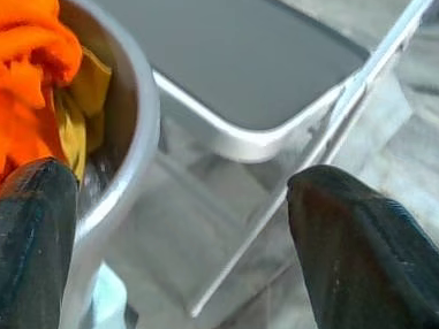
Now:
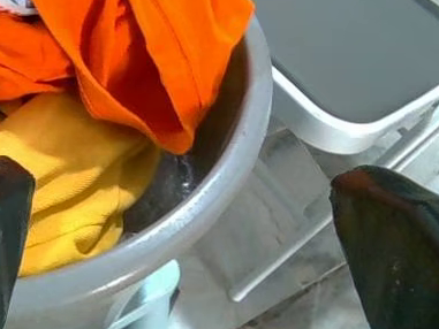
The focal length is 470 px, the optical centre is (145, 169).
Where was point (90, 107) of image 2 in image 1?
moved
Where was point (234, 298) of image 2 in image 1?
[191, 313]
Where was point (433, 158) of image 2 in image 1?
[354, 155]
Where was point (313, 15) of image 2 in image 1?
[215, 43]
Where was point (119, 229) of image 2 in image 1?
hidden
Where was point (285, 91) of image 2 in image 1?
[195, 112]
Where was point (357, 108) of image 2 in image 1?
[260, 119]
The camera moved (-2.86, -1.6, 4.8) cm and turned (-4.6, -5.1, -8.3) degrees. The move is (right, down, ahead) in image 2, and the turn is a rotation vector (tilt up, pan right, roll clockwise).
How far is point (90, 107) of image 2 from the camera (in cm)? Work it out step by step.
Match in image 1: it moved, so can't triangulate
Estimated depth ≈ 20.6 cm
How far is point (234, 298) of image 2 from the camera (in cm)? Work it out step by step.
Match in image 1: (191, 313)
Lens distortion: small
With the camera's turn undone = (191, 313) rotated by (4.6, 5.1, 8.3) degrees = (214, 282)
Disparity in x = 214 − 234 = -20 px
Pixels from centre = 214 − 145 = 69 px
Depth = (focal length × move right − pixels from centre × move ahead) / disparity = (470 × (-2.86) − 69 × 4.8) / (-20) = (-1344.2 − 331.2) / (-20) = -1675.4 / (-20) = 83.8 cm
